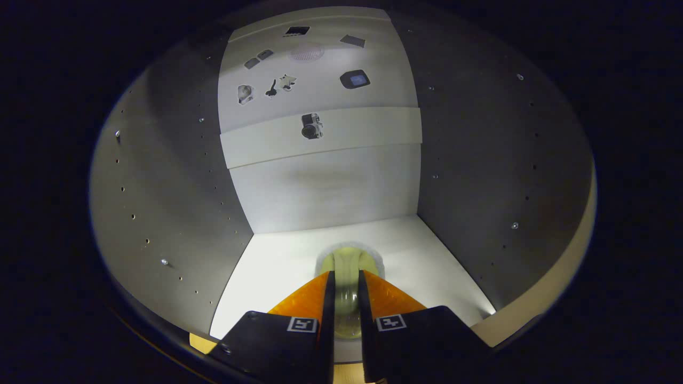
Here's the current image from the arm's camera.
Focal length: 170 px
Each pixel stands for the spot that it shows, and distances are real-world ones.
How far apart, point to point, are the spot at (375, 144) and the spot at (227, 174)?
25.8 cm

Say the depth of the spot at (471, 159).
15.8 cm

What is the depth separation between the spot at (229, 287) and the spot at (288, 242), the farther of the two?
10.9 cm

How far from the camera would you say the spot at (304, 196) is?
29.3 cm

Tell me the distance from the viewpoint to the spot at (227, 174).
25.1 cm

